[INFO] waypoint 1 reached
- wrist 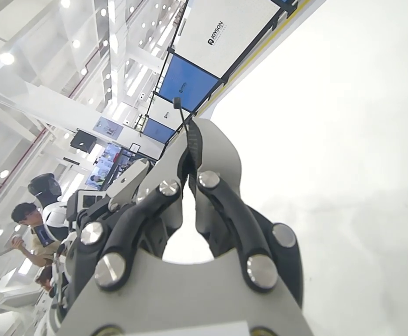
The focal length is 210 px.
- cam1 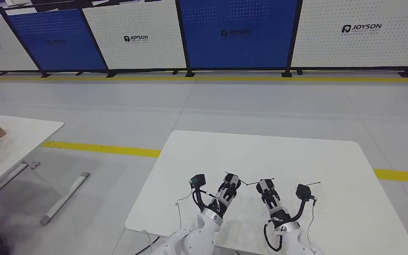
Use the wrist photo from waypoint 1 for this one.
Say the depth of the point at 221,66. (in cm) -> About 281.1 cm
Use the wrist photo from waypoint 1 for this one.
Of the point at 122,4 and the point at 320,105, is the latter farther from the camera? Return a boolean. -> False
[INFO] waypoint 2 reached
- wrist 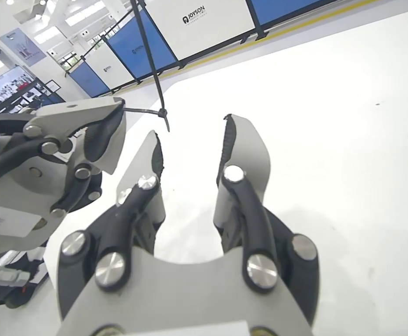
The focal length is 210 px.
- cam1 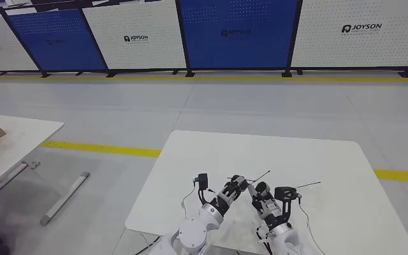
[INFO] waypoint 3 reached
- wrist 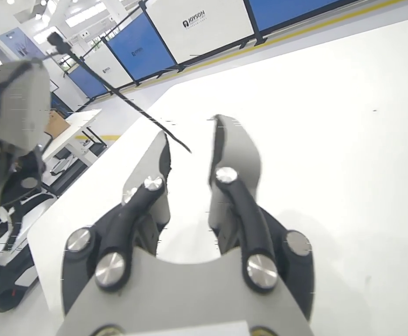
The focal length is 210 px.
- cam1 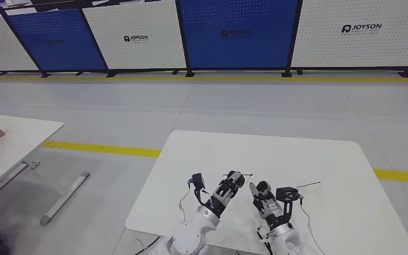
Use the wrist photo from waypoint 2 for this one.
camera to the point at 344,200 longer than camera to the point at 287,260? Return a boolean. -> True
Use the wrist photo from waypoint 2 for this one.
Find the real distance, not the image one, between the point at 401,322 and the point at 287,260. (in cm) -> About 12.5 cm
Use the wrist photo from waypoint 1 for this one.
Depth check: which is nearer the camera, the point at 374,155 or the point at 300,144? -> The point at 374,155
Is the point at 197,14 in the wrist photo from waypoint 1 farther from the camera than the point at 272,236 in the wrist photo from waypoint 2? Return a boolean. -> True
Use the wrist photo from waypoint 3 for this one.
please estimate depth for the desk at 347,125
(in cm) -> About 23.4 cm
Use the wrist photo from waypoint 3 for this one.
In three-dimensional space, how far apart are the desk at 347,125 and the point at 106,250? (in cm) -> About 27.2 cm
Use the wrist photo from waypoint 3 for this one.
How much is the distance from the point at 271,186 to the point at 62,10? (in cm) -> About 663.2 cm
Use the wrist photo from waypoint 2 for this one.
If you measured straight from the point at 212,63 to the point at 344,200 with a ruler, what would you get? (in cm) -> About 249.6 cm
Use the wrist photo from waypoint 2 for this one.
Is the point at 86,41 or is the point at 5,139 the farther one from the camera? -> The point at 86,41
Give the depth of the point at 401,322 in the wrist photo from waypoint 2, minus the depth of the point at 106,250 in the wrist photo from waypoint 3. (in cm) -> 7.1 cm
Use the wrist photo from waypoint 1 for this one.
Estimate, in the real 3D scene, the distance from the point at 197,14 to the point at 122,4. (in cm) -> About 416.5 cm
